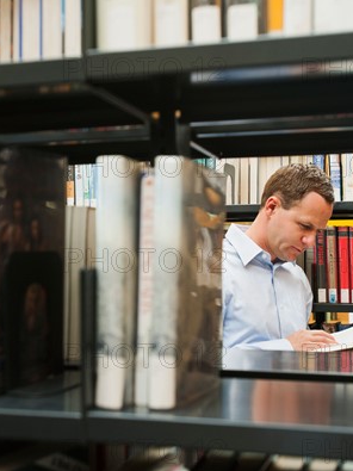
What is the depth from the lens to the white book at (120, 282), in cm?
77.5
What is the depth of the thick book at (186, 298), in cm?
77.5
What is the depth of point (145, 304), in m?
0.775
